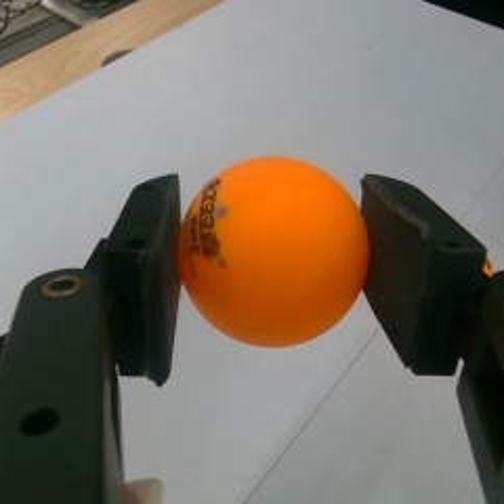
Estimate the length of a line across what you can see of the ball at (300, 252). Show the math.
True size: about 4.1 cm
Opposite edges: (179, 252), (368, 252)
Apparent size = 368 - 179 = 189 px
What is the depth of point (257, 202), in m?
0.09
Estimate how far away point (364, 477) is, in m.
0.20
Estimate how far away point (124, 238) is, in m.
0.08
